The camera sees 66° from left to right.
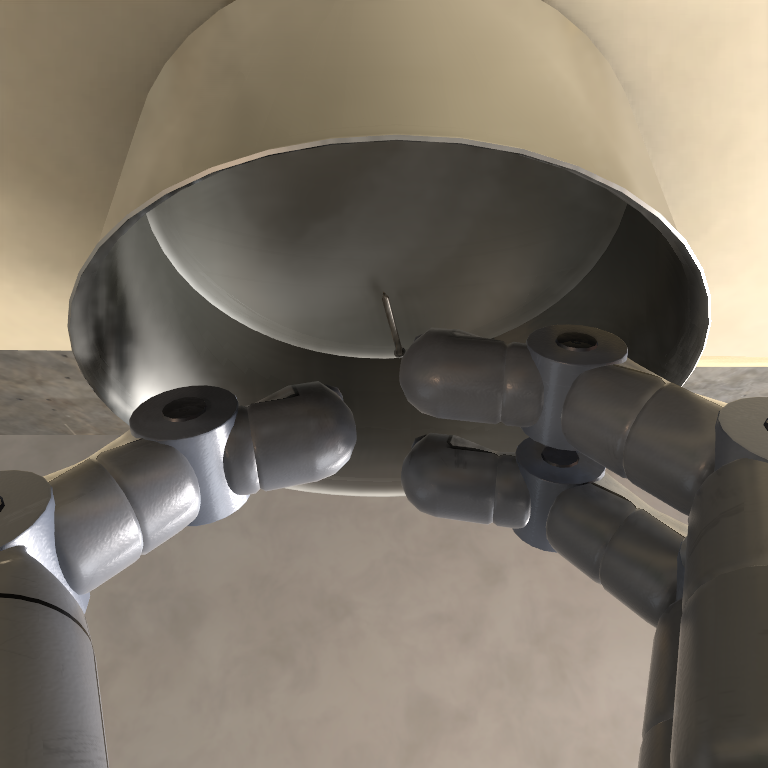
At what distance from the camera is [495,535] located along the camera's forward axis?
6.190 ft

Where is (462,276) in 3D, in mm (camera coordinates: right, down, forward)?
(19, -25, 139)

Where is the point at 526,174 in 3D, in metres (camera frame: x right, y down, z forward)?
(0.028, -0.041, 0.114)

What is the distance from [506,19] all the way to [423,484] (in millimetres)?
75

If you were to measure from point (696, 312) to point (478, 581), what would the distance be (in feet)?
6.062

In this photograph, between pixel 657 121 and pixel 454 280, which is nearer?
pixel 657 121

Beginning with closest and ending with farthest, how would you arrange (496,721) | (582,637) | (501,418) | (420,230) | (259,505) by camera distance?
(501,418) < (420,230) < (496,721) < (582,637) < (259,505)

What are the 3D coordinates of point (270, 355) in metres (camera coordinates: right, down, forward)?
(-0.030, -0.007, 0.154)

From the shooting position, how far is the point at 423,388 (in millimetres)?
100

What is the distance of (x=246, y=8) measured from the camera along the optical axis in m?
0.082

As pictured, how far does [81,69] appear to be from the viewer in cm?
9.6

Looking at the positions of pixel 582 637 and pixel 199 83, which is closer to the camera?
pixel 199 83

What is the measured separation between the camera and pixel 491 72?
0.070 meters

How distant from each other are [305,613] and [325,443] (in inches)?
70.62

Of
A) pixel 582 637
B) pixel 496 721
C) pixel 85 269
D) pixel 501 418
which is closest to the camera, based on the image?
pixel 85 269

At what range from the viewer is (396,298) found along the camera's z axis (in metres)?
0.145

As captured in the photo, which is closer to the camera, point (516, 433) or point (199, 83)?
point (199, 83)

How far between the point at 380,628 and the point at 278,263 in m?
1.766

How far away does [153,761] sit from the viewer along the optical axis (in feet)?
5.088

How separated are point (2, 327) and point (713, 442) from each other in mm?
165

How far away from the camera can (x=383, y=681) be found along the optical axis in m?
1.662

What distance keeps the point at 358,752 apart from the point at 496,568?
641 mm

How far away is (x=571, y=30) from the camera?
0.285ft
